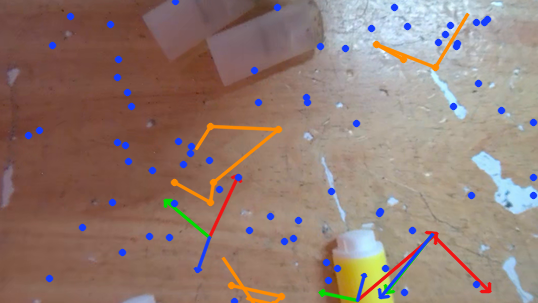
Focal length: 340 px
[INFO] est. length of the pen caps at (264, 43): 3.9 centimeters
